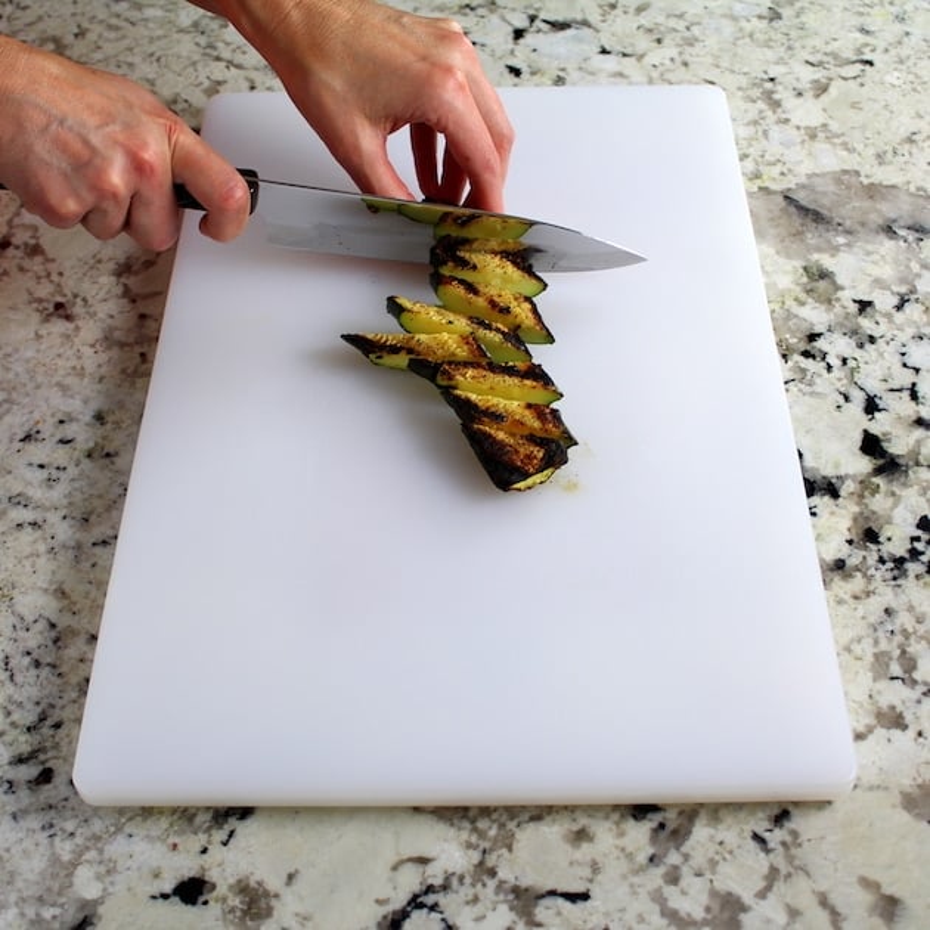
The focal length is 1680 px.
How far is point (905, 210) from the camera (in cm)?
91.4
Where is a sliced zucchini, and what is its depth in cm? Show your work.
Location: (490, 378)
Edges: (409, 366), (560, 391)
Apparent span = √((560 - 409)² + (391 - 366)²) = 153 px
Physical span ≈ 7.2 cm
Depth = focal length × physical span / apparent span = 1680 × 7.2 / 153 = 79.1 cm
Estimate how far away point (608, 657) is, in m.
0.737
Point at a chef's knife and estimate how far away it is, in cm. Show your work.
Location: (402, 226)
Edges: (176, 191), (641, 257)
Apparent span = √((641 - 176)² + (257 - 191)²) = 470 px
Physical span ≈ 23.3 cm
Depth = focal length × physical span / apparent span = 1680 × 23.3 / 470 = 83.3 cm
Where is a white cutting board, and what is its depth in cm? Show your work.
Location: (440, 572)
Edges: (92, 696), (777, 371)
Apparent span = √((777 - 92)² + (696 - 371)²) = 758 px
Physical span ≈ 34.6 cm
Depth = focal length × physical span / apparent span = 1680 × 34.6 / 758 = 76.7 cm
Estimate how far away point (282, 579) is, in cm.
75.9
